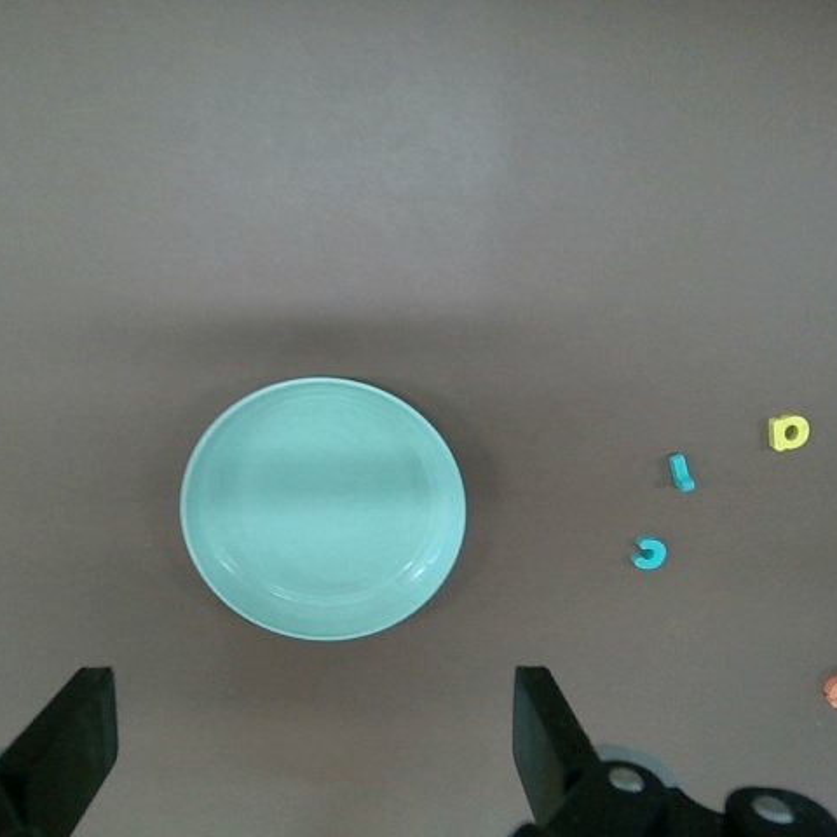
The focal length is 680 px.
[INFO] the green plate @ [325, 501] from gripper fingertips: 32.3 centimetres
